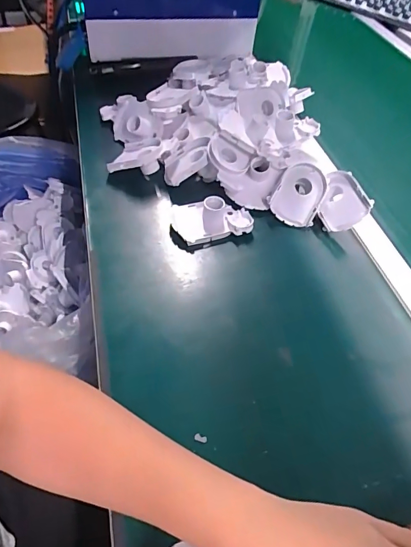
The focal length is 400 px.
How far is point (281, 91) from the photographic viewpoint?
60.1cm

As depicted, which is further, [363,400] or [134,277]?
[134,277]

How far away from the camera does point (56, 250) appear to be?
0.719 metres

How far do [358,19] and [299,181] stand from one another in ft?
2.645

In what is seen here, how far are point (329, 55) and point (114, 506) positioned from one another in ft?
4.173

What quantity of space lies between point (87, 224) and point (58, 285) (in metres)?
0.252

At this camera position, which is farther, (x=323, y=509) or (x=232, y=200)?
(x=232, y=200)

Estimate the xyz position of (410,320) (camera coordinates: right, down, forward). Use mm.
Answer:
(232, 52, 448)

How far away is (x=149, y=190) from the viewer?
577 mm

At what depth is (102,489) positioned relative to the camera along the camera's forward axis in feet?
0.888

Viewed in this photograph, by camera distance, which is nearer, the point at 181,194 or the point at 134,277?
the point at 134,277

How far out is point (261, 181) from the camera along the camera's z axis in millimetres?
544

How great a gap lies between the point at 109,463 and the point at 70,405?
5.0 cm

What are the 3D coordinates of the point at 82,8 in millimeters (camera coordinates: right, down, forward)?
(-247, -532, 786)

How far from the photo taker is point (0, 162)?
78.0 cm

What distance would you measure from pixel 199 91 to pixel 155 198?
7.48 inches

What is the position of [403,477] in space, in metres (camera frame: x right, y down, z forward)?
(0.172, 0.178, 0.349)

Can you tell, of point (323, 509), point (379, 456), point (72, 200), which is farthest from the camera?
point (72, 200)

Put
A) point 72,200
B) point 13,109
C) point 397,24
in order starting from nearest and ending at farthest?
point 72,200 < point 397,24 < point 13,109

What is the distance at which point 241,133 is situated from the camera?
0.530 metres

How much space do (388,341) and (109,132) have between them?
50.3cm

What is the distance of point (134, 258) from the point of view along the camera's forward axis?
0.470m

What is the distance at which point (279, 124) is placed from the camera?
563mm
